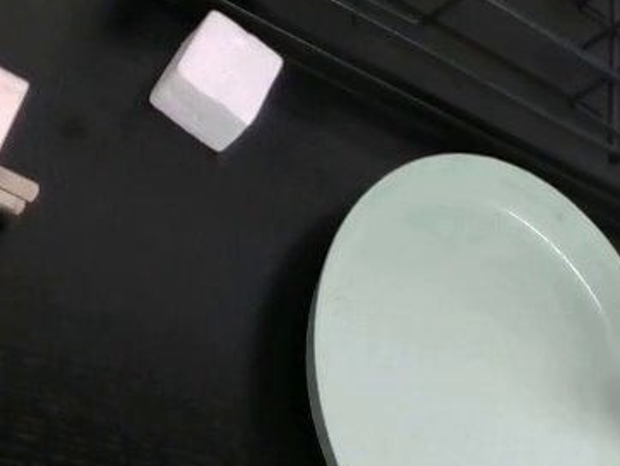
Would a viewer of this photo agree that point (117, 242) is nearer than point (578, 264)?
Yes

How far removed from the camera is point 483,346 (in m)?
0.44

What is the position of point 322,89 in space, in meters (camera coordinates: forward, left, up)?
(0.447, -0.006, 0.062)

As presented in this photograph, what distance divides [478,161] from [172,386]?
17.4 cm

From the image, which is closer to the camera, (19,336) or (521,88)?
(19,336)

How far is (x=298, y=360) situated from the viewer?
394 mm

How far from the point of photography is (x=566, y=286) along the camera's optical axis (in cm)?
47.5

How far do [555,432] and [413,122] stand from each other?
15.1 centimetres

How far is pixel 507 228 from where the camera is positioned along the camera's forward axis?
0.47m

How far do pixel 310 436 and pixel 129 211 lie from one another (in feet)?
0.35

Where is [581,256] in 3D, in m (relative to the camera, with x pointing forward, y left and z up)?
(0.479, -0.127, -0.011)

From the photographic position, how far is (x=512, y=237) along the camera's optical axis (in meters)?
0.47

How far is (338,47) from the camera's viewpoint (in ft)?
1.42

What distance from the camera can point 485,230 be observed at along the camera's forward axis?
0.46 m

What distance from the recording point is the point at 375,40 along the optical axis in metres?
0.46

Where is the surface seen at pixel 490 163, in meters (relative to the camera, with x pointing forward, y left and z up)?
(0.456, -0.080, 0.031)

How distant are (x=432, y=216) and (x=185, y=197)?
0.373ft

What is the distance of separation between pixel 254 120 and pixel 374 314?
9.3 cm

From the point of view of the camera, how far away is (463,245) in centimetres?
45.2

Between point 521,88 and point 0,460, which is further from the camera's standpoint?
point 521,88

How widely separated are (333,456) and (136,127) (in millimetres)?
142
